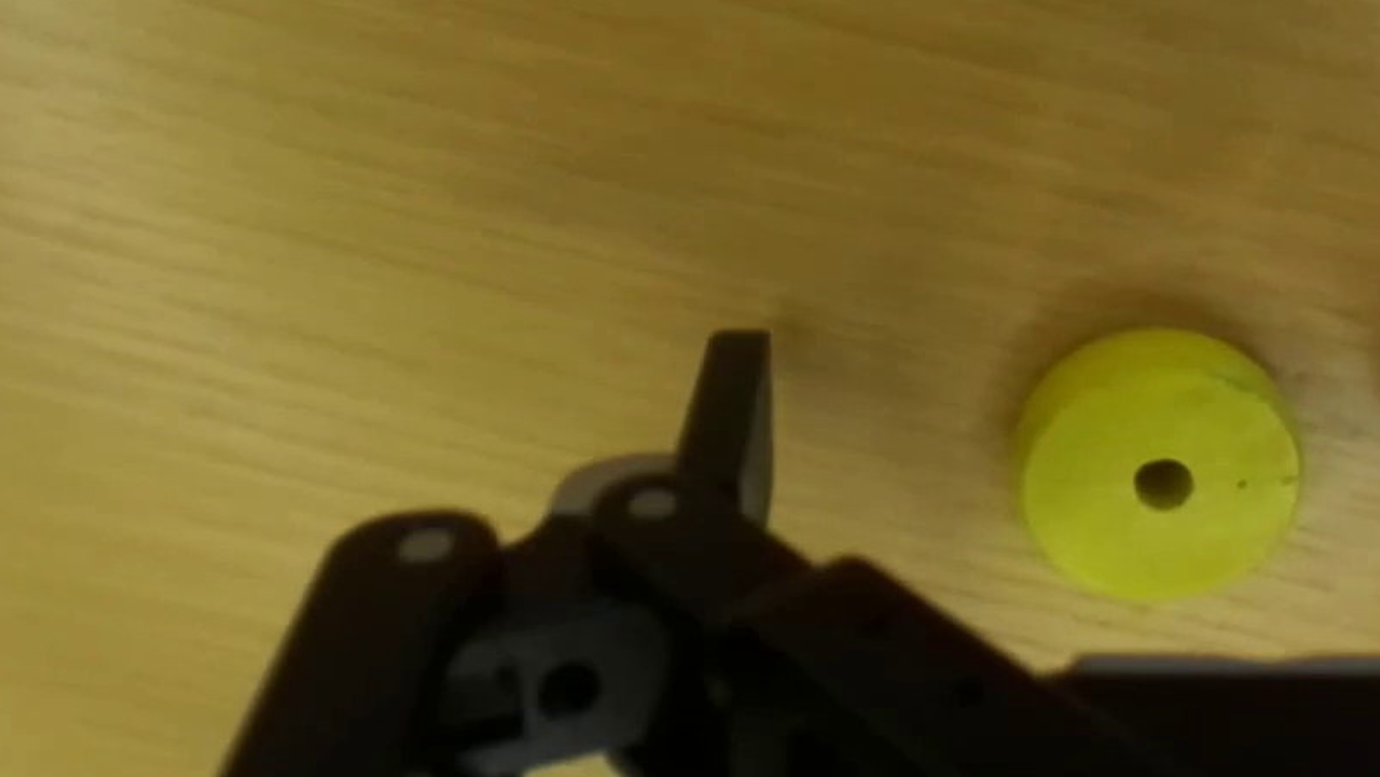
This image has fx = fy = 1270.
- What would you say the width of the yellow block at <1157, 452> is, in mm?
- 35 millimetres
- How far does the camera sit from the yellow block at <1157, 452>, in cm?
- 16.0 centimetres
